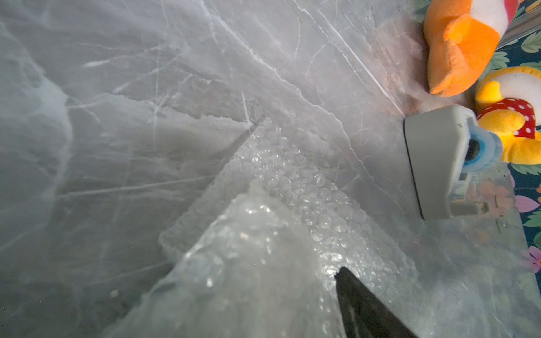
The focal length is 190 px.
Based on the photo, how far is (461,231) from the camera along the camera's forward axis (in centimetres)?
24.1

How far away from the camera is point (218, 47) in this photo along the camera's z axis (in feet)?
0.415

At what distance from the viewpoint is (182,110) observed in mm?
109

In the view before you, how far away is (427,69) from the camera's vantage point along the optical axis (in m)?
0.266

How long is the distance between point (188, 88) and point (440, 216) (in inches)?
10.36

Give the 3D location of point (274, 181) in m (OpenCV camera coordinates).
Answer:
(0.007, 0.008, 0.126)

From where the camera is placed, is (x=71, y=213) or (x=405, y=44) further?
(x=405, y=44)

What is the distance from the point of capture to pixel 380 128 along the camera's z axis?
0.643 feet

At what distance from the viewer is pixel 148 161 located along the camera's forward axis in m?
0.097

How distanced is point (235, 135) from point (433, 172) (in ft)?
0.711

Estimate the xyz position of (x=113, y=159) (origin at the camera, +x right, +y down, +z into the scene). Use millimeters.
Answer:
(-72, -4, 91)

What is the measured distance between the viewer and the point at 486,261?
0.259 meters

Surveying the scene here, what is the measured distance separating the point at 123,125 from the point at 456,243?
35.1 cm

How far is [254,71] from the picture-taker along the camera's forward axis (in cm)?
13.5

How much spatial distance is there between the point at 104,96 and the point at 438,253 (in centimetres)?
31.9

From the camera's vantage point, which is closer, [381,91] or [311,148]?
[311,148]

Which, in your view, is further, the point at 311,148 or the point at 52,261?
the point at 311,148
